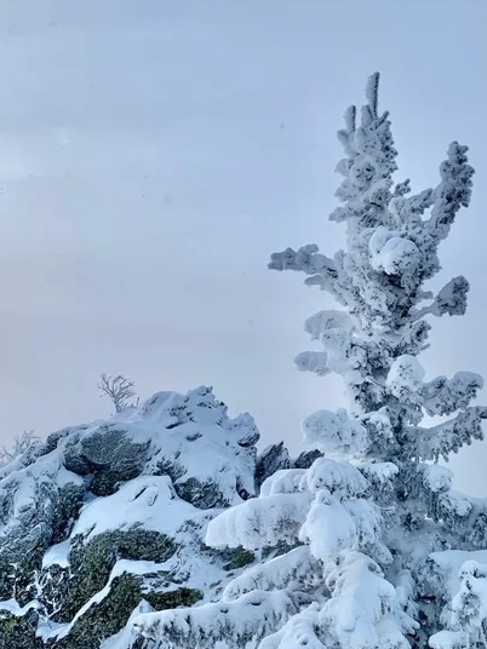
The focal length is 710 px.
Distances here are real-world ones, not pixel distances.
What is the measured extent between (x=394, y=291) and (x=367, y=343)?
2.97 feet

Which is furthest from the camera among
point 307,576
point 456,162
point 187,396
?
point 187,396

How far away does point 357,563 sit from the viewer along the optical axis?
8281 millimetres

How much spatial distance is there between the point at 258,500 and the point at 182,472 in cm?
1592

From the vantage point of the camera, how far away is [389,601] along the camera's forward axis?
784cm

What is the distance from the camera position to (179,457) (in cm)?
2503

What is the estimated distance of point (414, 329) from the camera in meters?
10.6

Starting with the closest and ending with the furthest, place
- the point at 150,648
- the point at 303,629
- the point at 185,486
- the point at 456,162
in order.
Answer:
the point at 303,629 → the point at 456,162 → the point at 150,648 → the point at 185,486

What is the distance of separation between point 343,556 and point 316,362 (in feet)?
10.7

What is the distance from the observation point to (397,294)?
10627 mm

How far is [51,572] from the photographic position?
70.9 ft

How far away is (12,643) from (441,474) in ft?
53.4

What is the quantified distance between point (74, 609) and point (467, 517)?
14470 millimetres

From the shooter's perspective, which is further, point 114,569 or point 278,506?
point 114,569

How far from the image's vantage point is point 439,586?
347 inches

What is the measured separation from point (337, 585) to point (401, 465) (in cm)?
243

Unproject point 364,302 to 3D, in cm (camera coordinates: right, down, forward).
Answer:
(186, -33, 1098)

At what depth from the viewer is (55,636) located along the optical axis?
20149mm

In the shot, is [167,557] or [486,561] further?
[167,557]

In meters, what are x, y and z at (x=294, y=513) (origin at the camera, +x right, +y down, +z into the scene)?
(0.66, 2.42, 8.94)

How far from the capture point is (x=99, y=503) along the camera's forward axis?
23859mm

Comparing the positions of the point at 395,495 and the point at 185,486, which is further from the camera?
the point at 185,486

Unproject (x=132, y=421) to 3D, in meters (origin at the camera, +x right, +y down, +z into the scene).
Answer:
(-4.20, 3.73, 26.88)
